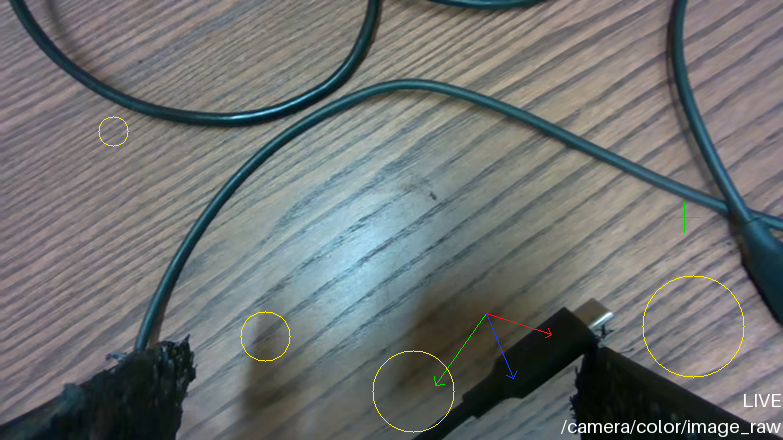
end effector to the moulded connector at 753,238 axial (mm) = 45
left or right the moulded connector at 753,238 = right
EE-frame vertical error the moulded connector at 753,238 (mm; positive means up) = +11
